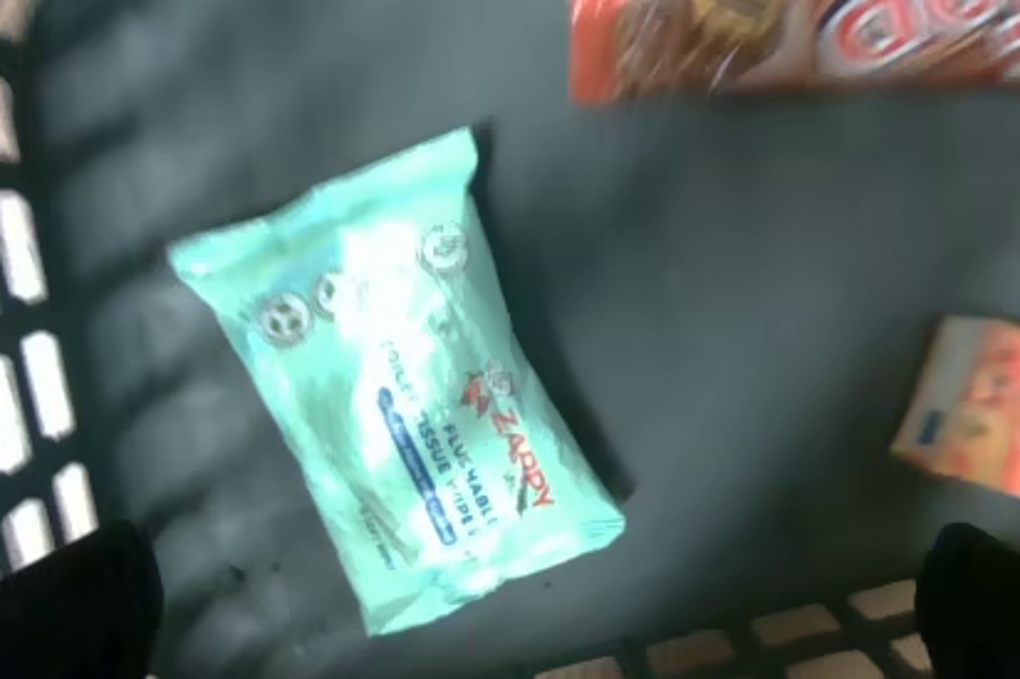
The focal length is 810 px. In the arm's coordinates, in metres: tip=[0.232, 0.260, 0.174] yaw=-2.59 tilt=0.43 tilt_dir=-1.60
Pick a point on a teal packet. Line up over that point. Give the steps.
Teal packet: pixel (347, 286)
Going straight down, the gripper lands at: (415, 362)
Gap right in the picture ≈ -0.018 m
Gap up in the picture ≈ 0.020 m
Picture right, in the arm's axes = (cos(yaw), sin(yaw)) = (cos(-2.59), sin(-2.59)) = (-0.852, -0.524)
Picture up, in the arm's axes = (-sin(yaw), cos(yaw)) = (0.524, -0.852)
Move = gap right × picture right + gap up × picture up = -0.018 × (-0.852, -0.524) + 0.020 × (0.524, -0.852) = (0.026, -0.008) m
Target = tip + move = (0.232, 0.260) + (0.026, -0.008) = (0.258, 0.252) m
Length of the move = √(0.026² + (-0.008)²) = 0.027 m
Lined up to begin with (within 0.02 m)? 0.027 ≥ 0.02, so no
